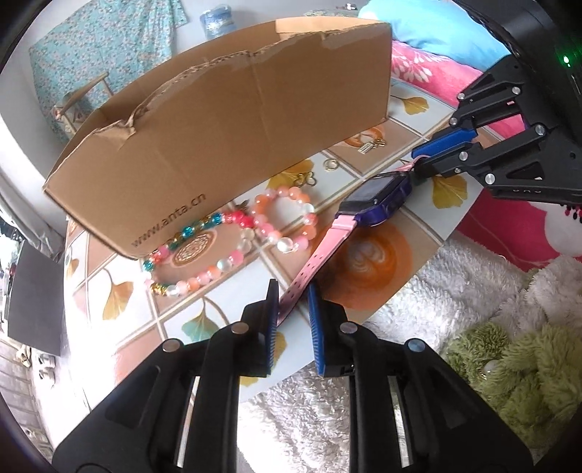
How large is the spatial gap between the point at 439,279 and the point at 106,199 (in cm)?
25.4

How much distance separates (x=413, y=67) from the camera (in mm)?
288

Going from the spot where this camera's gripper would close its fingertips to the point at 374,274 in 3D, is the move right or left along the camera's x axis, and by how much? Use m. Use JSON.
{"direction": "right", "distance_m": 0.053}

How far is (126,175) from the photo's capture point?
113 mm

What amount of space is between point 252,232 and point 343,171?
9.4cm

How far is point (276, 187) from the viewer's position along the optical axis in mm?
189

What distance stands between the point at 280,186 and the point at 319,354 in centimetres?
14.3

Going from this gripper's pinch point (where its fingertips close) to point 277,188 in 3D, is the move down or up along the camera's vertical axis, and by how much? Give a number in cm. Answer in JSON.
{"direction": "up", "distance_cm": 7.2}

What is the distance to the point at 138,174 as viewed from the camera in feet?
0.389

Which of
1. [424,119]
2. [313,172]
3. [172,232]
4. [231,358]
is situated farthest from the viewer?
[424,119]

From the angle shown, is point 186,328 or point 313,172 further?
point 313,172

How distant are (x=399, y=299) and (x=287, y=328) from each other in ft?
0.284

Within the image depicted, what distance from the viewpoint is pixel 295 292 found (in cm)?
12.5

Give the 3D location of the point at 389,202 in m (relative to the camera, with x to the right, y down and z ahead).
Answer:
(0.059, -0.018, 0.127)

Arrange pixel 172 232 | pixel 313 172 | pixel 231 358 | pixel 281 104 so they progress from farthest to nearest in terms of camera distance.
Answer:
1. pixel 313 172
2. pixel 172 232
3. pixel 281 104
4. pixel 231 358

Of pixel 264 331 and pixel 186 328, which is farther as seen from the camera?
pixel 186 328

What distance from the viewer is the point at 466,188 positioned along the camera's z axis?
0.511ft

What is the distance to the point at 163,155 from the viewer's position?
123 mm

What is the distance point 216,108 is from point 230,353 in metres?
0.137

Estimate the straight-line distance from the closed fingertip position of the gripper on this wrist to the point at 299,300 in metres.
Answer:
0.010

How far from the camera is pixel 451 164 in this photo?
0.129 meters

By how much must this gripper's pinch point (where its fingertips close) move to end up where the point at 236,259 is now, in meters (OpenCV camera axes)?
(-0.040, -0.016, 0.024)

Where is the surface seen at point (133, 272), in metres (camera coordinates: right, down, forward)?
(-0.151, 0.038, 0.170)

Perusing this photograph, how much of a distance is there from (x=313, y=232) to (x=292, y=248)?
0.063ft

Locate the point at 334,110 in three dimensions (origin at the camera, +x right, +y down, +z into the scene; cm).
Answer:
(3.8, -11.0, 17.8)

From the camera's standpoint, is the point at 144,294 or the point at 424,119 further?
the point at 424,119

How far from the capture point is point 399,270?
13.4cm
